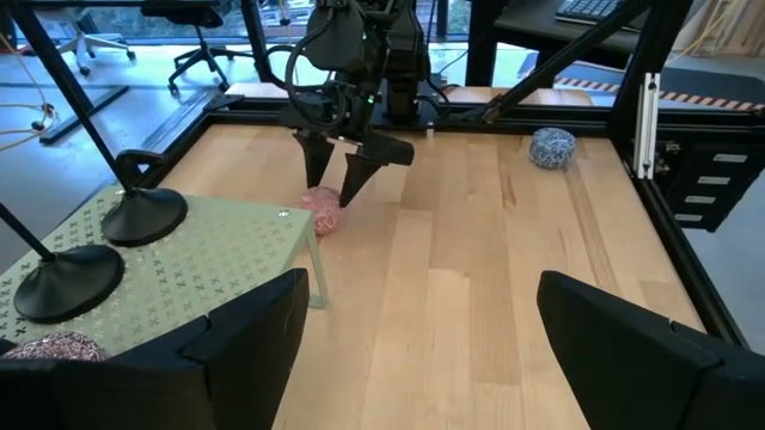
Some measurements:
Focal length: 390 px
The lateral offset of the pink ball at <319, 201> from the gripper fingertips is 10 cm to the left.
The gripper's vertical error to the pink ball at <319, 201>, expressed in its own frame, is 9 cm down.
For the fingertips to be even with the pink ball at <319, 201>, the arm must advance 38 cm.
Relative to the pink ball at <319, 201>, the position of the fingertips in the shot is lower.
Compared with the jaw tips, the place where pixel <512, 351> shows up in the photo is lower.
